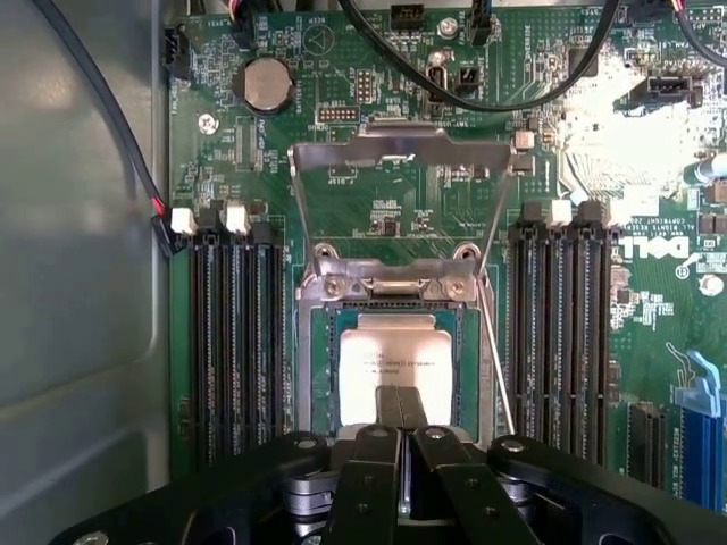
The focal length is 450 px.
The distance between the lens and the cpu at column 395, row 346 is 168 mm.
Of the load plate at column 398, row 148 and the socket at column 392, row 293, the one with the larger depth is the socket.
Relative to the camera, the motherboard at column 261, row 170 sits at a depth of 177 mm.
Pixel column 658, row 25 sits 168 mm from the camera.
Pixel column 498, row 305 is at a depth of 172 mm.
